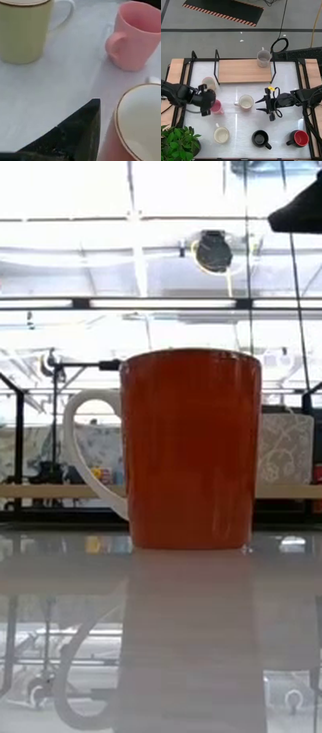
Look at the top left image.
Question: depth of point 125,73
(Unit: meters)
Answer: 0.391 metres

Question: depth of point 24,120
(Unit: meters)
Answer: 0.310 metres

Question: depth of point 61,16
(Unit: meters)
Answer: 0.457 metres

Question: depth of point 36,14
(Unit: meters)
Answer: 0.293 metres

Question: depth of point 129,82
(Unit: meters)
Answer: 0.380 metres

